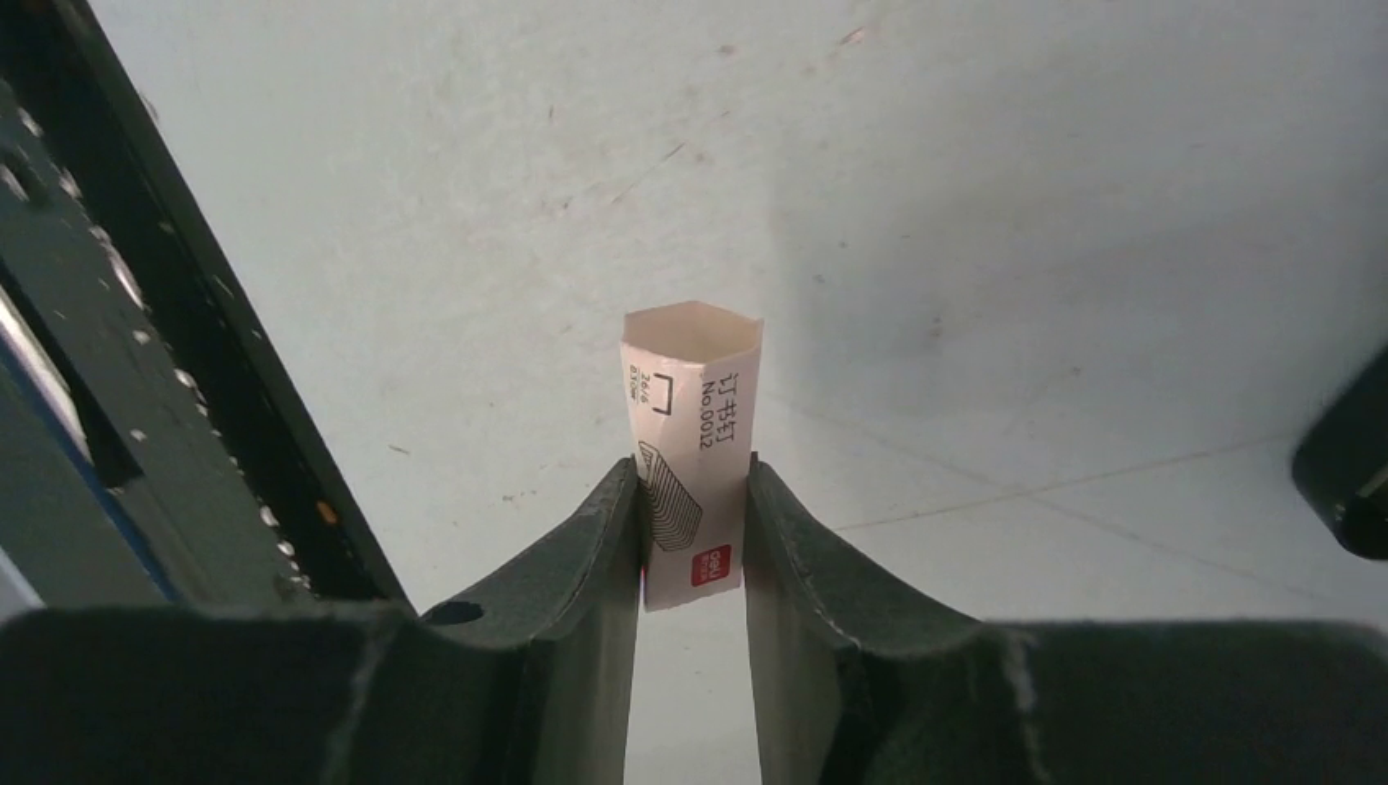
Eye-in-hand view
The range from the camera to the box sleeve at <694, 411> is 12.0 cm.
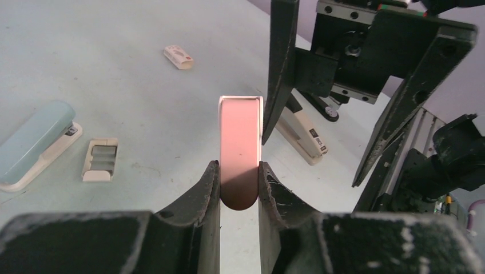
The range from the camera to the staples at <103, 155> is 31.6 cm.
